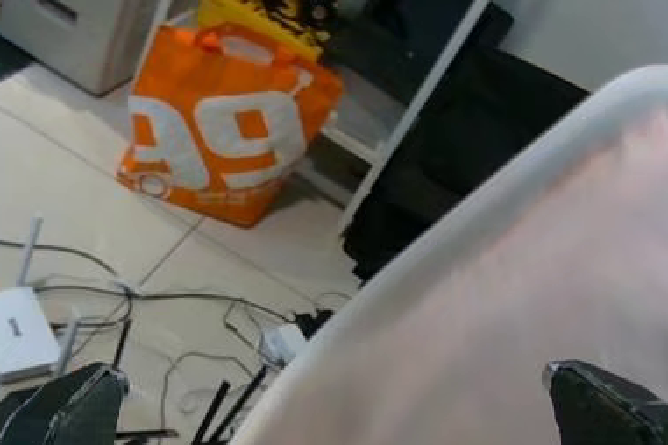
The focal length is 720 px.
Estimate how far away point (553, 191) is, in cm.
52.5
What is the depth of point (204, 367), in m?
1.184
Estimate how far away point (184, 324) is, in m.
1.224
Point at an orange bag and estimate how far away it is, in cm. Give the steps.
Position in the image: (230, 109)
Edges: (187, 206), (261, 35)
Apparent size = √((261 − 187)² + (206 − 35)²) = 186 px
Actual size ≈ 34.2 cm
Depth = focal length × actual size / apparent size = 720 × 34.2 / 186 = 132.4 cm
